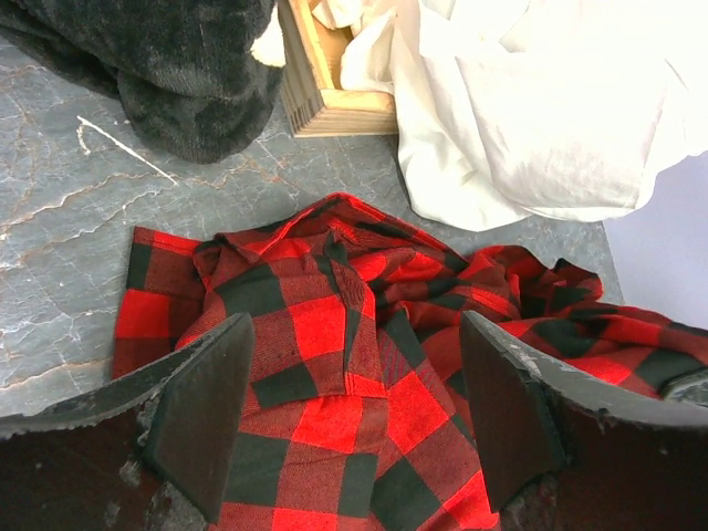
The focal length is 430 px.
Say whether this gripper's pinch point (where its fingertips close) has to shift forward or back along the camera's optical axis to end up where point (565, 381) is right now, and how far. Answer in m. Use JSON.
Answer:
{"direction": "back", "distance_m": 0.062}

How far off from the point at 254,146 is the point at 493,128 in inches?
7.56

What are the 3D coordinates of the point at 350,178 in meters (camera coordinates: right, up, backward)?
(-0.010, 0.079, -0.397)

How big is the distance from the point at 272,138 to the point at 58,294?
0.19 meters

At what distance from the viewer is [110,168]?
27.2cm

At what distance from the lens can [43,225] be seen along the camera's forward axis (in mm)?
244

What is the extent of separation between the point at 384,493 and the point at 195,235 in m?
0.21

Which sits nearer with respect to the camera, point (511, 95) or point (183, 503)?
point (183, 503)

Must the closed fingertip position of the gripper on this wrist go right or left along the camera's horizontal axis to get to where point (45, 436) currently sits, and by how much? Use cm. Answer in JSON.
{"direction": "left", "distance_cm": 3.6}

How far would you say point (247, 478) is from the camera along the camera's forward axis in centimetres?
22.9

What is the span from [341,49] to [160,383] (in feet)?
1.29

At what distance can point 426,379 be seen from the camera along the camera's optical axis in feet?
0.98

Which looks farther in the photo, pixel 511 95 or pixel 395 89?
pixel 395 89

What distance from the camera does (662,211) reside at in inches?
27.84

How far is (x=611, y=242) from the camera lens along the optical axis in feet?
2.52

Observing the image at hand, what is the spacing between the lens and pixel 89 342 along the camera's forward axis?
24.5cm

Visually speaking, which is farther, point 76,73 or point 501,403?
point 76,73

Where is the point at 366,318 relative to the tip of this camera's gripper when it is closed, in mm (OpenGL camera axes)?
(6, -16, -133)

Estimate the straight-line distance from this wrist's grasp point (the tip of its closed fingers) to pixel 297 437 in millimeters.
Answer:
127

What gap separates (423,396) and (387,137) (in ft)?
0.87

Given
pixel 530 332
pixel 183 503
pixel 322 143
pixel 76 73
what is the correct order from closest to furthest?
pixel 183 503 < pixel 76 73 < pixel 530 332 < pixel 322 143

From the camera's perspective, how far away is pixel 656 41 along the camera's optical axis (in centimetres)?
27.4

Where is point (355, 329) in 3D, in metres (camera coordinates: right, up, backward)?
(-0.003, -0.041, -0.277)

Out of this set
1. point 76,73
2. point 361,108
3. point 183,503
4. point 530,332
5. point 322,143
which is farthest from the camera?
point 322,143

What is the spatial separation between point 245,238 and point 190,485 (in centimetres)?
20.5

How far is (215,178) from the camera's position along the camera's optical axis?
315 millimetres

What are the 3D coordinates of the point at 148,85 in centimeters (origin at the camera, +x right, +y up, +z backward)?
(-12.7, 10.7, -25.6)
